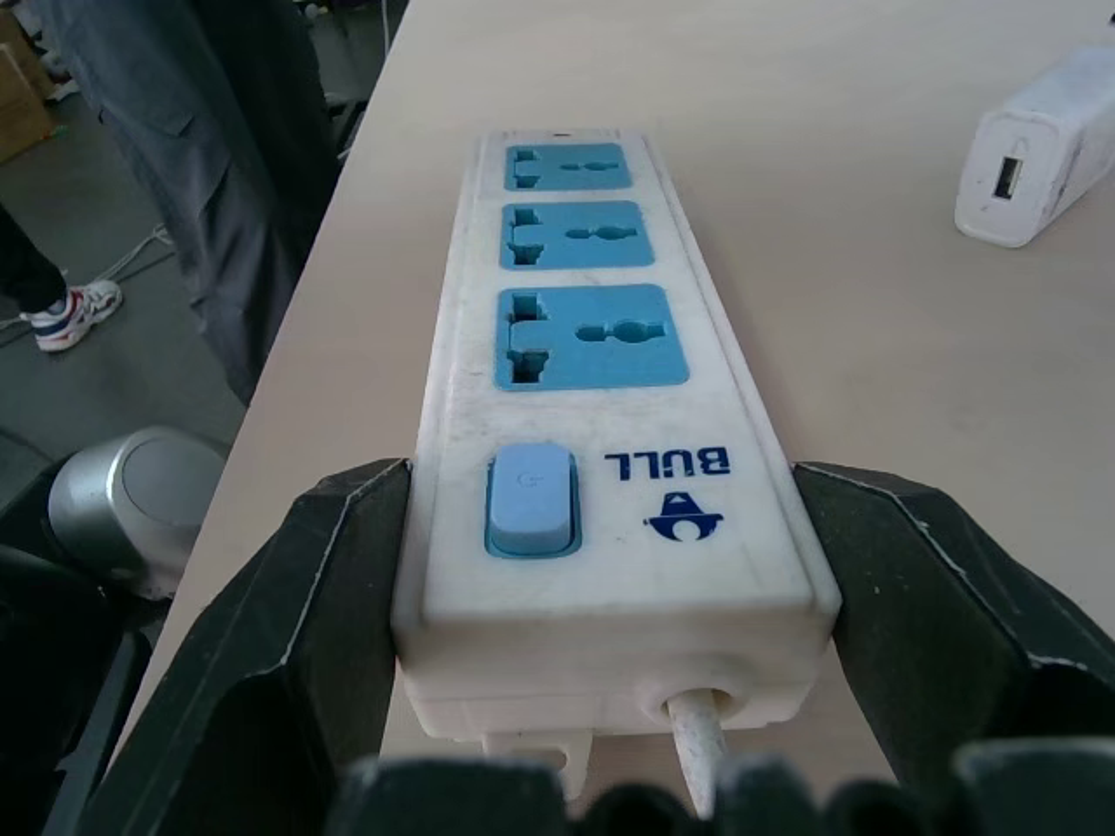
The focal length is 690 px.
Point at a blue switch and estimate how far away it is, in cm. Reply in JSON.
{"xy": [532, 502], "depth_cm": 9.0}
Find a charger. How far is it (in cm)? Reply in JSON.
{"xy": [1047, 140], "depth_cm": 17.6}
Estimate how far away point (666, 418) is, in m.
0.11
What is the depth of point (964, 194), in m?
0.20
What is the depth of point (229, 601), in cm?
6.4
